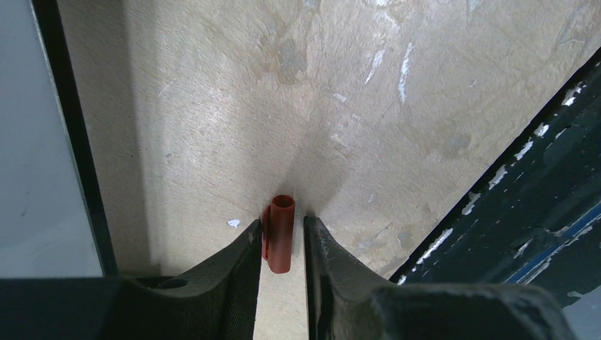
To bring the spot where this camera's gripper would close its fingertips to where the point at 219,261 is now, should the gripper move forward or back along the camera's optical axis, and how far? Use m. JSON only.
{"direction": "back", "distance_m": 0.058}

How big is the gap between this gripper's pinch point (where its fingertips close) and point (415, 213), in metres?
0.064

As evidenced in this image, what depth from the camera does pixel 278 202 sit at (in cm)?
14.0

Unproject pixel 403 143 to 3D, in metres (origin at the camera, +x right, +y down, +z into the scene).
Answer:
(0.042, -0.013, 0.131)

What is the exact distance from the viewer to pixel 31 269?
0.100m

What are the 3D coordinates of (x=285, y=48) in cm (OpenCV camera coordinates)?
(-0.7, -4.4, 10.8)

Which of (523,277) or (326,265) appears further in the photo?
(523,277)

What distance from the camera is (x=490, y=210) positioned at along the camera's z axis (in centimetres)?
15.1

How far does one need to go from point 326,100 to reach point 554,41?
8.7 centimetres

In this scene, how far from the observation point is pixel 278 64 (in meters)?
0.110

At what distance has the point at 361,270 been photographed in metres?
0.084

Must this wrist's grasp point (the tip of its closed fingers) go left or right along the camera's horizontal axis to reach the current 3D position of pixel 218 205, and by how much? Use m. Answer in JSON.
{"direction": "left", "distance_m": 0.033}

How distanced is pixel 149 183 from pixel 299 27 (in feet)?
0.299

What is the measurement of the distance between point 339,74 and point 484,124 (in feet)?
0.219

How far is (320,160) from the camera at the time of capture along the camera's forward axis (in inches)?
5.24

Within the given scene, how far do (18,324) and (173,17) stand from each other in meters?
0.098

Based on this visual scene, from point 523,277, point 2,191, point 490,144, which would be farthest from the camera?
point 523,277

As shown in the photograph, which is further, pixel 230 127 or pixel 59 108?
pixel 230 127

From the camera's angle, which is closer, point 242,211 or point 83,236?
point 83,236

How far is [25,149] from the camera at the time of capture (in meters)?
0.082

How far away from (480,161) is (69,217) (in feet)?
0.541

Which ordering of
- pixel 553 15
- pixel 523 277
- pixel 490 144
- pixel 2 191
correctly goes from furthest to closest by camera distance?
1. pixel 523 277
2. pixel 490 144
3. pixel 553 15
4. pixel 2 191

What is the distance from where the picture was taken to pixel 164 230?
0.149 meters

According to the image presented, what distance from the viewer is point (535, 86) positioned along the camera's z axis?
0.395 ft

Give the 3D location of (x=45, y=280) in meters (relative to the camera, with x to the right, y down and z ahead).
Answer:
(-0.030, 0.012, 0.034)

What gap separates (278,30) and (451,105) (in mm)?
74

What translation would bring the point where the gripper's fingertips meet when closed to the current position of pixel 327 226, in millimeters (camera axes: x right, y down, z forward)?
(19, 2, 6)
